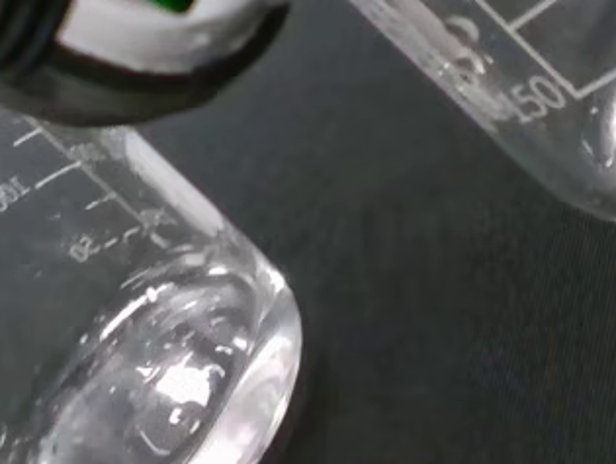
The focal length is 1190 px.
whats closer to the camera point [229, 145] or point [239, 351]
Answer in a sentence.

It's point [239, 351].

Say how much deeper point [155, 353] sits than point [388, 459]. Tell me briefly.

Roughly 2.5 cm.

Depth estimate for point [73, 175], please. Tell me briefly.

Roughly 17.1 cm from the viewpoint.

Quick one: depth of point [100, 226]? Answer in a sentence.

Point [100, 226] sits about 17.8 cm away.

